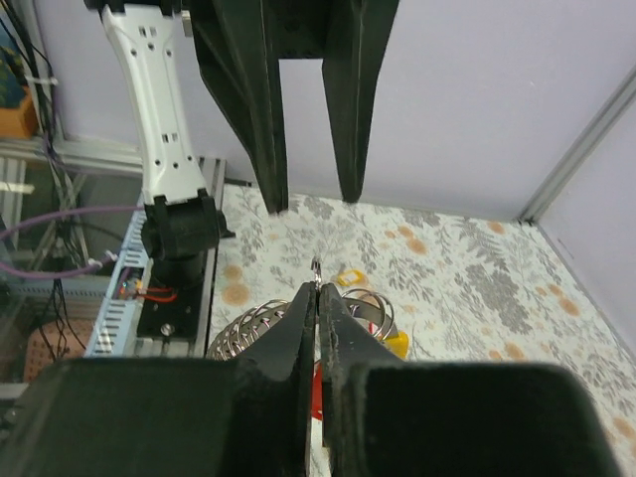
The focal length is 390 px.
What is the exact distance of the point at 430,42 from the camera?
0.643m

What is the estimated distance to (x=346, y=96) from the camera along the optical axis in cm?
13.9

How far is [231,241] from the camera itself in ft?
2.010

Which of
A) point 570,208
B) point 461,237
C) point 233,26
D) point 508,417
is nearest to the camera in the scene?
point 508,417

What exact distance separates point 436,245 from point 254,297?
1.231ft

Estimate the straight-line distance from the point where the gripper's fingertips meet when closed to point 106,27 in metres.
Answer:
0.397

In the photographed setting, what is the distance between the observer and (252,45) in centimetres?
12.1

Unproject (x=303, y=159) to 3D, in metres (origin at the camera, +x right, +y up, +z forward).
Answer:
(-0.036, 0.167, 0.781)

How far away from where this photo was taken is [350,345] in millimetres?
86

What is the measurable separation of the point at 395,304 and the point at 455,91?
41.0cm

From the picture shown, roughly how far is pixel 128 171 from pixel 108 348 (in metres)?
0.365

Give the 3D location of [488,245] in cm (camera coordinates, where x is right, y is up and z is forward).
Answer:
(33.9, -0.6, 78.6)

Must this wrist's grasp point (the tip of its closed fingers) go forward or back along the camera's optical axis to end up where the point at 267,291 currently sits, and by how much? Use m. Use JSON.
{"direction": "forward", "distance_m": 0.413}

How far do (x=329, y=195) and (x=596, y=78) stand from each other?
0.546 meters

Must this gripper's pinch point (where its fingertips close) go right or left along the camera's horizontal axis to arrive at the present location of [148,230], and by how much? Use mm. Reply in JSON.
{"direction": "left", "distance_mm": 192}

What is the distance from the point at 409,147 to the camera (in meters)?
0.785

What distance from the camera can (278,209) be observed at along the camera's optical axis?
0.471 ft

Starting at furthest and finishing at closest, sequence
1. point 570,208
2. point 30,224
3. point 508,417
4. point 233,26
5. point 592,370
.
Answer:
point 570,208
point 592,370
point 30,224
point 233,26
point 508,417

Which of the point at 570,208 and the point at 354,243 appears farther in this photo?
the point at 570,208

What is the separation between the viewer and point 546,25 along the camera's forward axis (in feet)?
2.108

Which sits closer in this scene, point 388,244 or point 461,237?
point 388,244

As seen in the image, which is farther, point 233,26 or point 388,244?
point 388,244

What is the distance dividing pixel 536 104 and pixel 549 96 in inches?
0.99

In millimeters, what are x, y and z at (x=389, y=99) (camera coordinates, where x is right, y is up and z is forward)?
(123, 262, 709)

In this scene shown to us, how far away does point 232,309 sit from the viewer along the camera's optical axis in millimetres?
525

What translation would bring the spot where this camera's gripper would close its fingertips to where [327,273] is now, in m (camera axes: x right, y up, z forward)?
(0.010, -0.030, 0.468)

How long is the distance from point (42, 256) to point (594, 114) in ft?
3.274
